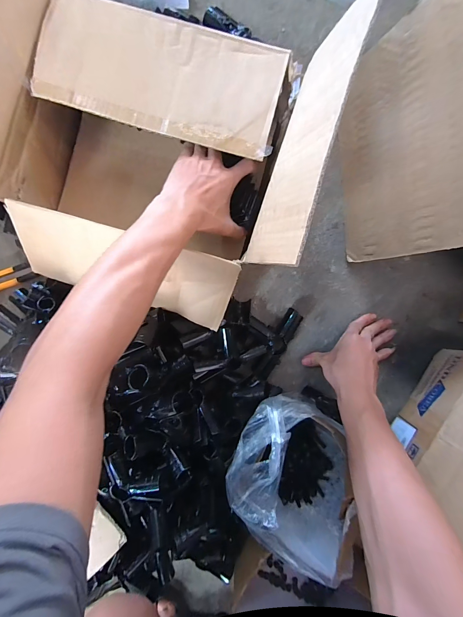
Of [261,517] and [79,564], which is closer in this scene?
[79,564]

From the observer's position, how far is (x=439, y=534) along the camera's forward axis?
25.4cm

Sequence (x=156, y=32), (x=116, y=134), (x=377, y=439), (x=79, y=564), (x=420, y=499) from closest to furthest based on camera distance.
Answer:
(x=79, y=564), (x=420, y=499), (x=377, y=439), (x=156, y=32), (x=116, y=134)

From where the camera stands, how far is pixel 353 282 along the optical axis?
51.5cm

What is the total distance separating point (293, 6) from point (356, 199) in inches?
13.45

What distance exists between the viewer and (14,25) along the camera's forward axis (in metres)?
0.342

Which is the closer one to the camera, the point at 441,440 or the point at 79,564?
the point at 79,564

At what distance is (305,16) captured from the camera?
0.483 metres

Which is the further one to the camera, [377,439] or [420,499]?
[377,439]

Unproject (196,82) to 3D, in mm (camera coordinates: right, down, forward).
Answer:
(-46, -292, 372)

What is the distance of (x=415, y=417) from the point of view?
1.480 ft

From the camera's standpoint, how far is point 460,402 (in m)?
0.387

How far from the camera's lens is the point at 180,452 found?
434 millimetres

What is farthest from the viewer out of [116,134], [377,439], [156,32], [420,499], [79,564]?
[116,134]

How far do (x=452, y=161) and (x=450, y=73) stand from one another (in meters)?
0.096

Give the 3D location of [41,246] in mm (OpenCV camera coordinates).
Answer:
(-259, -84, 393)

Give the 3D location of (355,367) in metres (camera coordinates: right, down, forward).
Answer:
(0.184, 0.089, 0.430)

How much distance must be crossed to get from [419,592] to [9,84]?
2.182ft

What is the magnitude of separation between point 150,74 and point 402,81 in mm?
335

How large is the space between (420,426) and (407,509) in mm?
194

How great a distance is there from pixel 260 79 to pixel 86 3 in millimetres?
243

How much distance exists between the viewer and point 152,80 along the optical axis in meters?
0.377

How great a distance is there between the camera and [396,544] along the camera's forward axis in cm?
25.7
